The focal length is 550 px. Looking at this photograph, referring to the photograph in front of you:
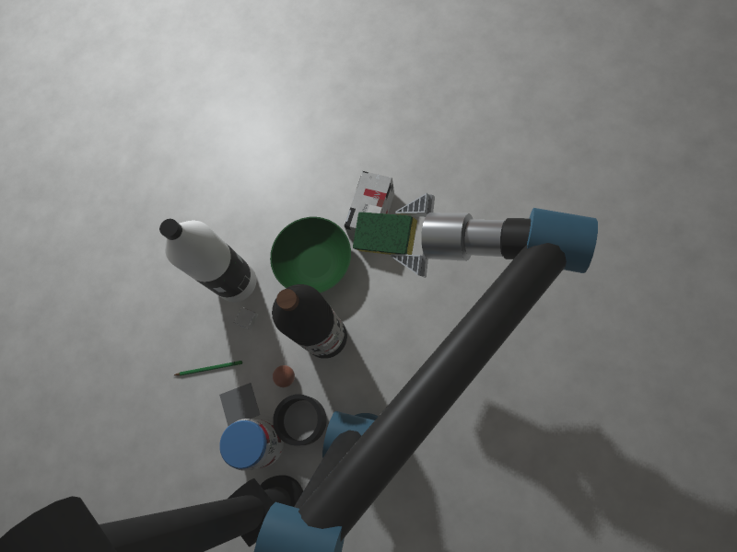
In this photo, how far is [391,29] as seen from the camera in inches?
50.93

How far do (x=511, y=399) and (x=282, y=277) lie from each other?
19.83 inches

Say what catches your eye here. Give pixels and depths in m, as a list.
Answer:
- bottle [207, 259]: 0.925 m
- tile [239, 404]: 1.081 m
- pencil [209, 368]: 1.102 m
- bowl [310, 254]: 1.151 m

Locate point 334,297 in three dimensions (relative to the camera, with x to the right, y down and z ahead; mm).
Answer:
(-69, 44, 1123)

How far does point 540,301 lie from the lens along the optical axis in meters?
1.075

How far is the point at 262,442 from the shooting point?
940 mm

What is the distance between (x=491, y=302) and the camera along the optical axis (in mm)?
692

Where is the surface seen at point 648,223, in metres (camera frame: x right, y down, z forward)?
(0.556, -0.105, 1.096)

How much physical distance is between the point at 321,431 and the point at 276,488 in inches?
4.86

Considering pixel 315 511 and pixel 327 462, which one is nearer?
pixel 315 511

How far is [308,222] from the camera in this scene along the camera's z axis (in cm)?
113.2

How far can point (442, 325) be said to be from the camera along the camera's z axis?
1083 mm

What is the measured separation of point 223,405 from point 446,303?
19.03 inches

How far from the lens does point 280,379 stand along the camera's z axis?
1.046m

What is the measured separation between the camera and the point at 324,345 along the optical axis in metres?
0.974

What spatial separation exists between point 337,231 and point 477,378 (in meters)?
0.401

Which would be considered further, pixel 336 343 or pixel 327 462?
pixel 336 343
